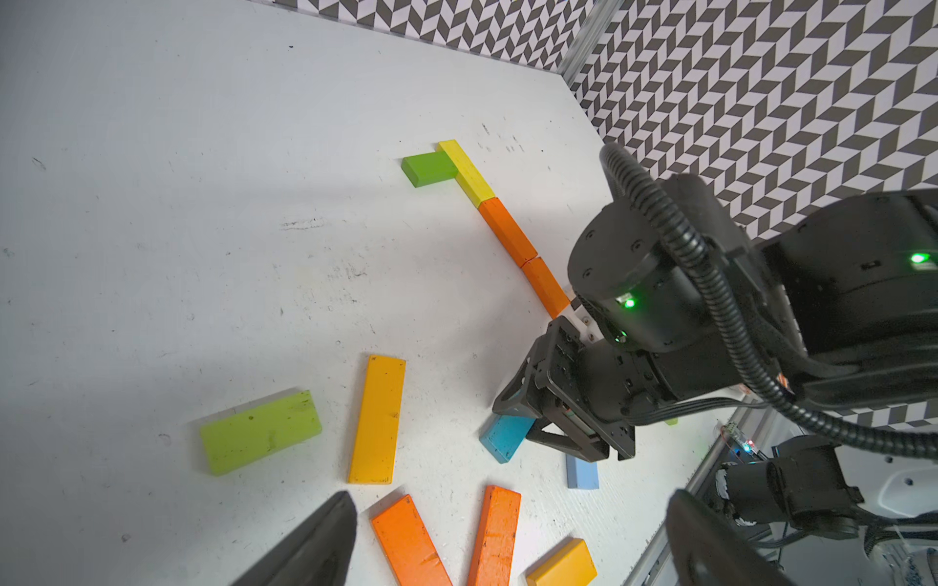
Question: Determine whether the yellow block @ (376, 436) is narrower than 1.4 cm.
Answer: No.

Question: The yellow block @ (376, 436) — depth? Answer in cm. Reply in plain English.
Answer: The camera is 24.4 cm from the yellow block @ (376, 436).

